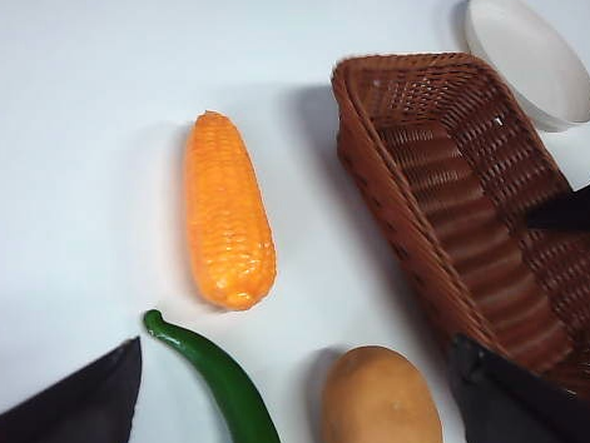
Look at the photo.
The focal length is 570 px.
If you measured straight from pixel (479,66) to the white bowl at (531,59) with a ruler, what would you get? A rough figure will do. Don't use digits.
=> thirty centimetres
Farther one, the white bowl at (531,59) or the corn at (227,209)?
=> the white bowl
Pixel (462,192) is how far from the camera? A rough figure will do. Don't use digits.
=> forty-seven centimetres
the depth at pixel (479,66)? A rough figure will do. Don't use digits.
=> forty-seven centimetres
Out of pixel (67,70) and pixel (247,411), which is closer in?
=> pixel (247,411)
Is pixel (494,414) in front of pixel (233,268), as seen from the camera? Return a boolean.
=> true
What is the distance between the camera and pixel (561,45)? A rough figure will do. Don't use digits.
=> seventy-five centimetres
